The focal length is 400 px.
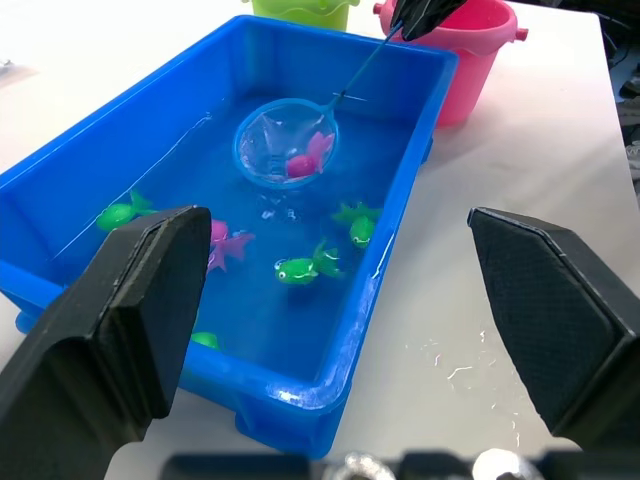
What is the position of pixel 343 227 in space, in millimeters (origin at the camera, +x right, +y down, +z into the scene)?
(16, -7, 248)

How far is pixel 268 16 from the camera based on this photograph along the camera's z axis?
34.8 cm

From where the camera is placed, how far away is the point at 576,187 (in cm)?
31.9

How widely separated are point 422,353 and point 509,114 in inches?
11.42

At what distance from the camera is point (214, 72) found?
0.314 meters

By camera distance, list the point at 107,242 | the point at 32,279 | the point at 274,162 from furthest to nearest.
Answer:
the point at 274,162 > the point at 32,279 > the point at 107,242

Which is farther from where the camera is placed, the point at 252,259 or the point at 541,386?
the point at 252,259

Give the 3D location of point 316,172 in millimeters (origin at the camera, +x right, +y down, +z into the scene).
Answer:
(-1, -45, 267)

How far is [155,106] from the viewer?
265 millimetres

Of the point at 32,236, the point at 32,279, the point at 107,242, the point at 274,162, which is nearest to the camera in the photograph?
the point at 107,242

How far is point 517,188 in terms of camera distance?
31.5cm

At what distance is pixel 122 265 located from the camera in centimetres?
6.2

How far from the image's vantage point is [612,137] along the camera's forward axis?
369 mm

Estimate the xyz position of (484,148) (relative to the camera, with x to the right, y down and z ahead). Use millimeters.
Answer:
(149, -81, 347)

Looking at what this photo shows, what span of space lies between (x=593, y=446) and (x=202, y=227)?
86 millimetres

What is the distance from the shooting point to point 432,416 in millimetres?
184

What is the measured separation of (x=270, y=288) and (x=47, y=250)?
12.7 cm

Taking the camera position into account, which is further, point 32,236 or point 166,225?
point 32,236

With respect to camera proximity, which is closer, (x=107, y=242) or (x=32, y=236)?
(x=107, y=242)

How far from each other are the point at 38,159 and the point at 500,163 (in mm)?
333

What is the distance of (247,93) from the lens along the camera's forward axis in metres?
0.357

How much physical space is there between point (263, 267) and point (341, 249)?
0.048 m

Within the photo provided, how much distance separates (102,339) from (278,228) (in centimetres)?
19.6
